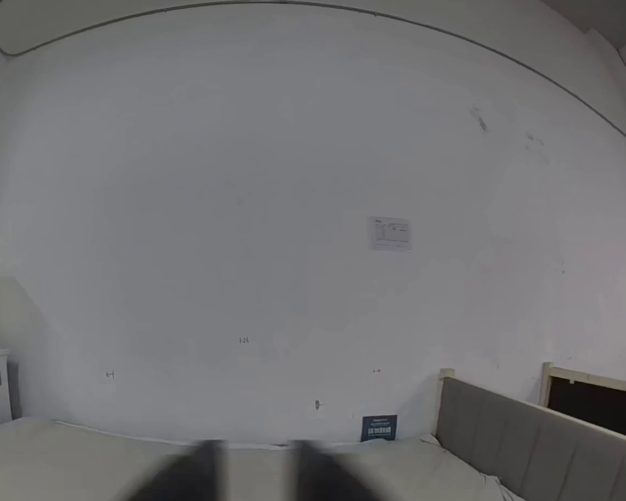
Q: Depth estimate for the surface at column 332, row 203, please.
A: Around 147.0 cm.
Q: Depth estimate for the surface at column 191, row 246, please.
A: Around 132.8 cm.
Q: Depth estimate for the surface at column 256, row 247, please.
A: Around 137.0 cm.
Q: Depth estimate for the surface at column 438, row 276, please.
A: Around 147.8 cm.
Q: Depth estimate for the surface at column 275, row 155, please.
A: Around 148.2 cm.
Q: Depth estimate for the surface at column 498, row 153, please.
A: Around 172.4 cm.
